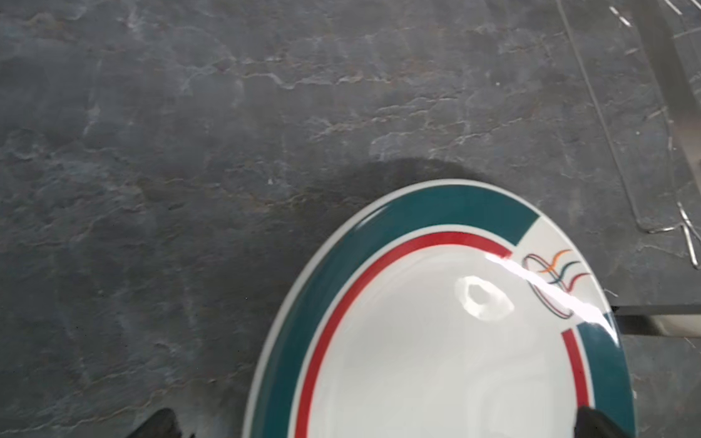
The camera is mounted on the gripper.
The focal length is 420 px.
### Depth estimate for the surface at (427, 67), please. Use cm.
22.8 centimetres.

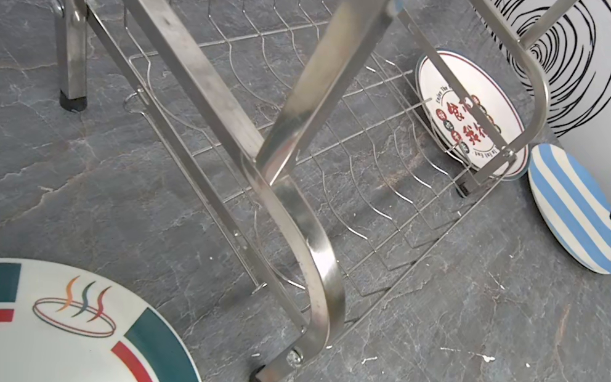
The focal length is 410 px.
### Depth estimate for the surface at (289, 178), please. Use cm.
17.4 centimetres.

